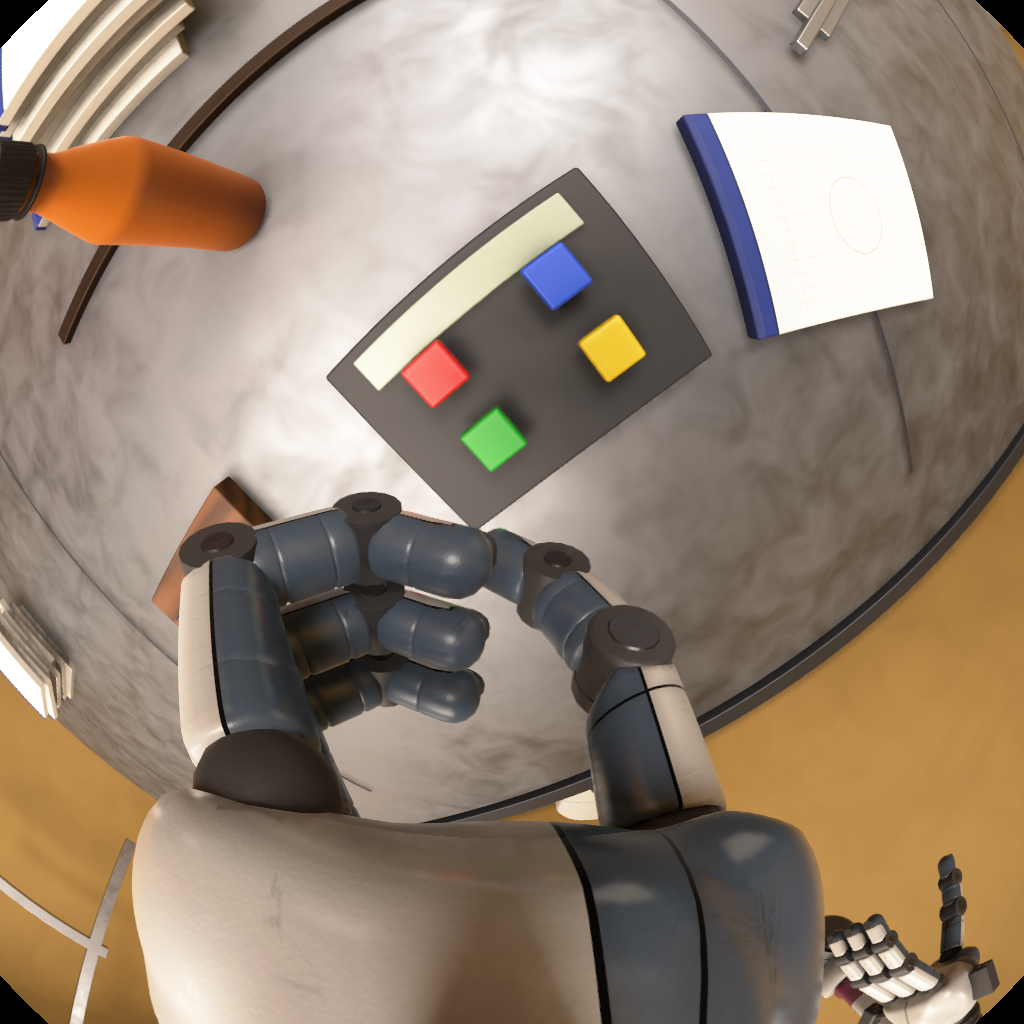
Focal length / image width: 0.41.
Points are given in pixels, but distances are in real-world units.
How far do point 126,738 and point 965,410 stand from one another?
1396 mm

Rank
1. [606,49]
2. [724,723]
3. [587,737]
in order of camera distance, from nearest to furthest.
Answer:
[587,737], [606,49], [724,723]

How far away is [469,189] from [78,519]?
1.583 ft

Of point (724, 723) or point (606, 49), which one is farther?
point (724, 723)

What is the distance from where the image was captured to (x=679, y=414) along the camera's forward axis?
248 mm

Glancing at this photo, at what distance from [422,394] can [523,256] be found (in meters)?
0.088

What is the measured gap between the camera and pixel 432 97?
0.153 m

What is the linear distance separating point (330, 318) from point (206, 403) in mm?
115

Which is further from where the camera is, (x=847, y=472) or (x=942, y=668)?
(x=942, y=668)

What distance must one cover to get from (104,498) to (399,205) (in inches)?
14.52

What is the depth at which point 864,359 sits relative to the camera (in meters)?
0.225

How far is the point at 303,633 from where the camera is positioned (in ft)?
0.271

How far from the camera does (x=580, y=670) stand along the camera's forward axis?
9.4 centimetres

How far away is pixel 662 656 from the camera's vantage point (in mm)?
83

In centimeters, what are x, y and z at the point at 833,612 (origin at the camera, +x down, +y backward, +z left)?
(10.7, -34.2, -34.2)

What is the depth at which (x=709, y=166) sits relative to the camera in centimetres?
16.3

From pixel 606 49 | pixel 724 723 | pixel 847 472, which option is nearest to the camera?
pixel 606 49

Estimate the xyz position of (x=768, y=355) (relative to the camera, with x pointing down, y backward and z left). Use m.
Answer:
(-0.105, -0.229, -0.172)

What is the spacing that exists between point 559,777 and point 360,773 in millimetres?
260

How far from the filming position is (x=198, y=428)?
9.45 inches

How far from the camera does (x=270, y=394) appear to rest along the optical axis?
9.21 inches

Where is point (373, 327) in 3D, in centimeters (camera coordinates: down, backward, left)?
(-9.8, -19.9, 7.4)

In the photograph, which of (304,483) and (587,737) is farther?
(304,483)
